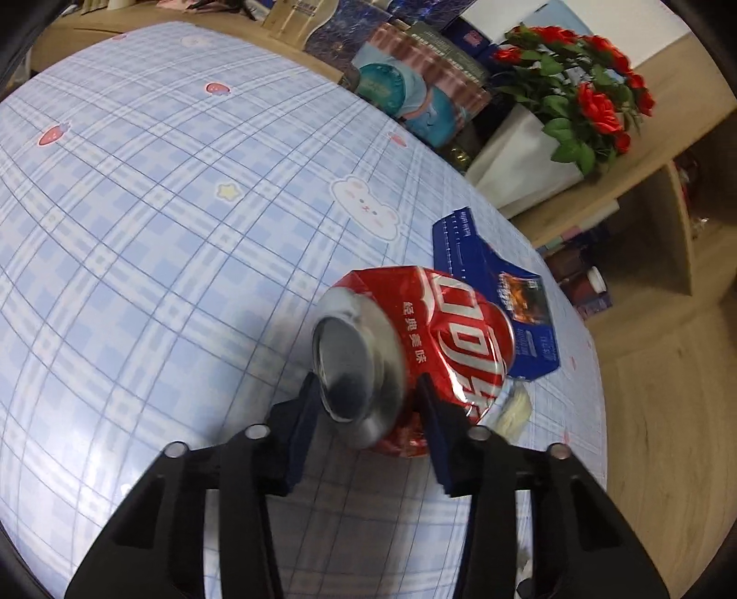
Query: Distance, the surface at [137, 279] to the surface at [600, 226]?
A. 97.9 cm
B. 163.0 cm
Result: A
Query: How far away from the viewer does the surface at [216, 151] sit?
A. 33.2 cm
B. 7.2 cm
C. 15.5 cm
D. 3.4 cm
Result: C
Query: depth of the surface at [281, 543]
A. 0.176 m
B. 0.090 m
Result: B
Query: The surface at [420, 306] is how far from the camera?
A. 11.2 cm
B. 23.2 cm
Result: A
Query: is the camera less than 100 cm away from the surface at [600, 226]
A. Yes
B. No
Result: A
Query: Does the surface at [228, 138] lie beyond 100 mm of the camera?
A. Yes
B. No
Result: A
